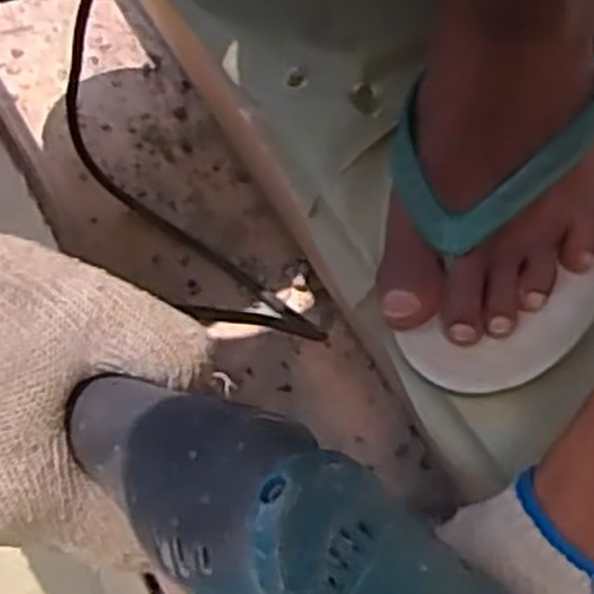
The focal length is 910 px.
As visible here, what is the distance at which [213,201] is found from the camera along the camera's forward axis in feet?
2.43

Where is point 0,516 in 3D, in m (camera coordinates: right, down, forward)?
(-0.088, 0.065, 0.284)

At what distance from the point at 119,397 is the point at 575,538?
180 millimetres

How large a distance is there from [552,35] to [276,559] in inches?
11.70

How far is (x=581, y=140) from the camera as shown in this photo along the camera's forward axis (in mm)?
439

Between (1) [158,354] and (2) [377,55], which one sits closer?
(1) [158,354]

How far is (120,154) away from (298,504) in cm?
54.8

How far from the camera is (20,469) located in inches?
11.12

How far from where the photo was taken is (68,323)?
0.958 feet

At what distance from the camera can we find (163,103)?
764 millimetres

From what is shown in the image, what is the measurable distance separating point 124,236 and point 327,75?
289 millimetres

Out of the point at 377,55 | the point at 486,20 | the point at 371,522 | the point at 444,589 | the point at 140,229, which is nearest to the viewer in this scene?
the point at 371,522

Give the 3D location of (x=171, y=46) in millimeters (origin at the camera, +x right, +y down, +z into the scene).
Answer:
(-107, -217, 778)

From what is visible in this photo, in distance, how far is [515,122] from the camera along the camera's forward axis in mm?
431

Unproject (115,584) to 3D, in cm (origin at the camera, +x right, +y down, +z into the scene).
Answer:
(-8.1, 12.9, 42.9)

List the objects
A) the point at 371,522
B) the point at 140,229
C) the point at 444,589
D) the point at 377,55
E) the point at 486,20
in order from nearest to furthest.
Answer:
the point at 371,522, the point at 444,589, the point at 486,20, the point at 377,55, the point at 140,229

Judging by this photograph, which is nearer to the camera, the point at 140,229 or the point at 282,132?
the point at 282,132

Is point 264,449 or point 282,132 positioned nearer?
point 264,449

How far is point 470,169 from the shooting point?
17.15 inches

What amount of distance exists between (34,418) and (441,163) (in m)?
0.24

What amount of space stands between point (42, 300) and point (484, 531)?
0.667ft

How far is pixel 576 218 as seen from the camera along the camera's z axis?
442mm

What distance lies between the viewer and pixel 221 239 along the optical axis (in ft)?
2.40
